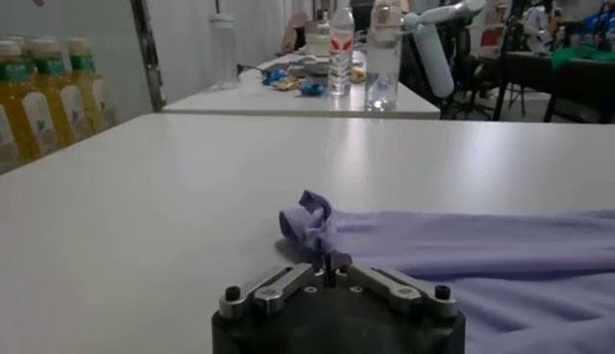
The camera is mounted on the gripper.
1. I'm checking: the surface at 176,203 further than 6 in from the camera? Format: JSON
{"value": true}
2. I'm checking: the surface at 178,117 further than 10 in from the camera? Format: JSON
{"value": true}
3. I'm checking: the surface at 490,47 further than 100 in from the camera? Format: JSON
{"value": true}
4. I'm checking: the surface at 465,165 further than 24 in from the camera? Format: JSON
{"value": false}
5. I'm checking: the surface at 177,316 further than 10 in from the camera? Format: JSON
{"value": false}
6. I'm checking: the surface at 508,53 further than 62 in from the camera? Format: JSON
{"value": true}
